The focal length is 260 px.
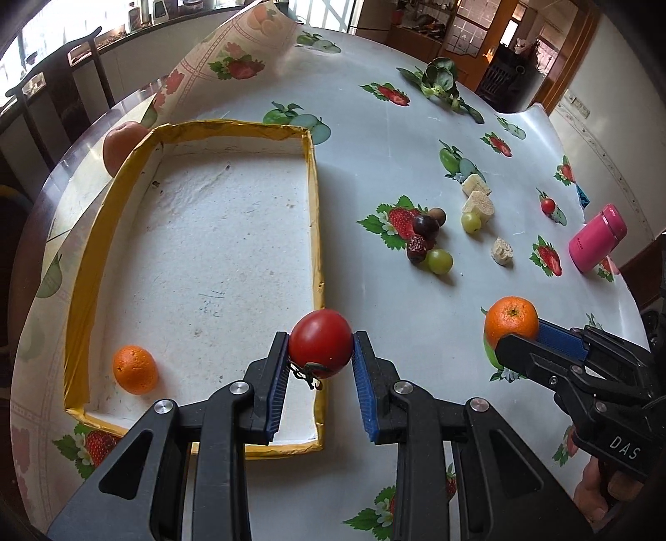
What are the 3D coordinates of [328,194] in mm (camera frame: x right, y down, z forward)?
(8, -83, 260)

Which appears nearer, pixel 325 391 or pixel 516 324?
pixel 516 324

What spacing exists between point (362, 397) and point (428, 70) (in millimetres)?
577

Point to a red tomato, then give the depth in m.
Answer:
(320, 344), 0.105 m

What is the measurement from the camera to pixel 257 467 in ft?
0.450

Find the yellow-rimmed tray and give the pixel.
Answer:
(312, 217)

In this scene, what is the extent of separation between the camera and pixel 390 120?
0.323m

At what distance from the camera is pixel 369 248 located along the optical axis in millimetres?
237

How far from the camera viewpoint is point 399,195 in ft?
0.910

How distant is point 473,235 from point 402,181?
110 millimetres

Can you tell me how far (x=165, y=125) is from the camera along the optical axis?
21.3 cm

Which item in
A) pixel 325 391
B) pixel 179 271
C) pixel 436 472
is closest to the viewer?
pixel 436 472

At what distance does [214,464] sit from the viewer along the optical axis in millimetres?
46

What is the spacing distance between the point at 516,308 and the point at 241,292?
0.192m

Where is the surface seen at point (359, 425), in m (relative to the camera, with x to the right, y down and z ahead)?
(0.029, 0.110, 0.161)

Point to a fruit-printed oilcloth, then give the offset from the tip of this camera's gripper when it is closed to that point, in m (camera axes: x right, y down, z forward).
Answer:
(374, 137), offset (0.074, -0.218, 0.177)

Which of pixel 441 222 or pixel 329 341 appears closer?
pixel 329 341

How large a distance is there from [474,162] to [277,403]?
1.424 feet

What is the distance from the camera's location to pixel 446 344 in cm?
20.1

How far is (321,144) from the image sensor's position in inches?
11.48
